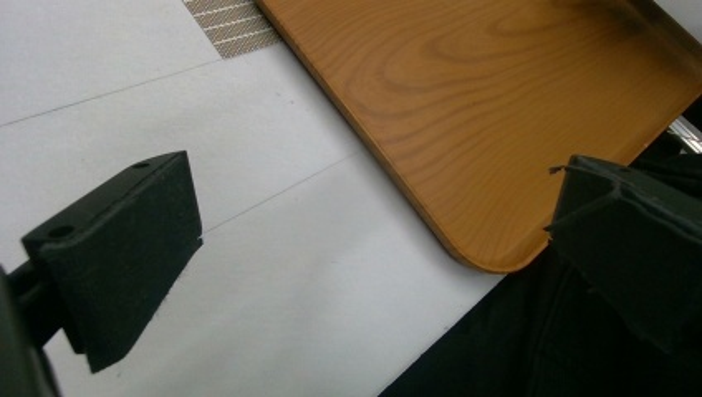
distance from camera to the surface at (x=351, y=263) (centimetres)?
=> About 18.3 centimetres
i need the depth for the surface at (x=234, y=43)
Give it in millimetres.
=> About 222 millimetres
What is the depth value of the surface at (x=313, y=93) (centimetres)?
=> About 22.3 centimetres
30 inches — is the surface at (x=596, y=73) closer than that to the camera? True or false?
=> True
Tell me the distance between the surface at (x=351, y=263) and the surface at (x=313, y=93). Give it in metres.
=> About 0.109 metres
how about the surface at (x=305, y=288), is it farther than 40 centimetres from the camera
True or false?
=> False
